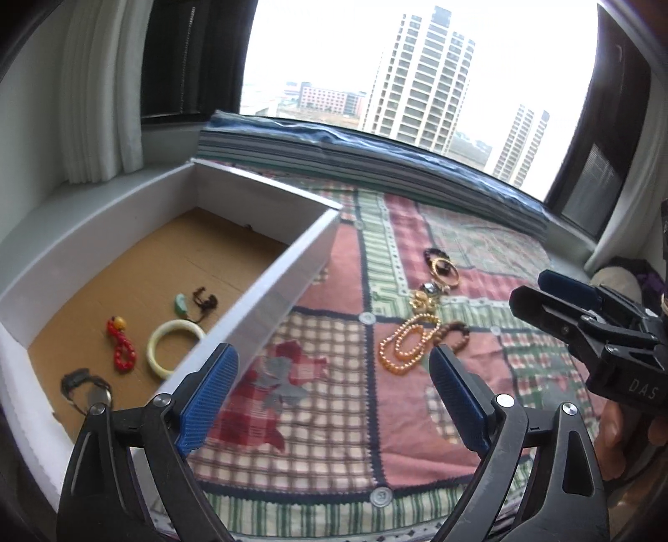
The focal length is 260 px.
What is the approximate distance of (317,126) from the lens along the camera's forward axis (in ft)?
2.075

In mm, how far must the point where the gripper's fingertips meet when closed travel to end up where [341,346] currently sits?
193

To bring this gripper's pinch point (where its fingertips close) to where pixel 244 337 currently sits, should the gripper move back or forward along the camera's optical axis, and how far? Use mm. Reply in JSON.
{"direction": "forward", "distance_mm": 92}

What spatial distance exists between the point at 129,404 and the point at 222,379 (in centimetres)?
22.0

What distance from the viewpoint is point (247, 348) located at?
0.244 metres

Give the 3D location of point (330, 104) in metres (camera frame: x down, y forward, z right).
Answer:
(-0.538, 0.681, -0.006)

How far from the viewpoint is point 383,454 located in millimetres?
221

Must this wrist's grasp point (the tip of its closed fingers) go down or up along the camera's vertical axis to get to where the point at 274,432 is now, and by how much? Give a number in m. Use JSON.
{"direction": "down", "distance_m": 0.122}

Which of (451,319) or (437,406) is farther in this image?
(451,319)

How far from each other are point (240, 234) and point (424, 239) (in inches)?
15.19

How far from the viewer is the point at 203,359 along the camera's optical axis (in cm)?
16.6

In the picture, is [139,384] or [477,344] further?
[477,344]

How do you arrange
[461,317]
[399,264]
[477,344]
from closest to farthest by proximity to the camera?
[477,344] → [461,317] → [399,264]

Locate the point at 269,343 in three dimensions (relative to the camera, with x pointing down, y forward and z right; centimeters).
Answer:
(8.0, 29.5, -7.5)

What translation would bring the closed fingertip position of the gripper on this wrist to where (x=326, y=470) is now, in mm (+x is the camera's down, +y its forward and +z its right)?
(153, 67, -5)

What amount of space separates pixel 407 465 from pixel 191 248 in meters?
0.434

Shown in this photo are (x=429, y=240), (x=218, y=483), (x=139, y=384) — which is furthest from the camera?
(x=429, y=240)

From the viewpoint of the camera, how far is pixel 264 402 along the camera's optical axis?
0.797 feet

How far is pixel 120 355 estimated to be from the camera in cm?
22.1

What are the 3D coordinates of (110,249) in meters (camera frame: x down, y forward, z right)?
(-0.043, 0.304, -0.360)

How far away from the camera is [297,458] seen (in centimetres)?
20.2

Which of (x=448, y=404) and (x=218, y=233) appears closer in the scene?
(x=448, y=404)

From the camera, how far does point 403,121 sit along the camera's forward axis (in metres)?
0.706

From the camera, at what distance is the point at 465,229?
2.109ft

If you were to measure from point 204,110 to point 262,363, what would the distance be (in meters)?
0.807

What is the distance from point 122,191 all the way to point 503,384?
929mm

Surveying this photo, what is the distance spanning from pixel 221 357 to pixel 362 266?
1.175ft
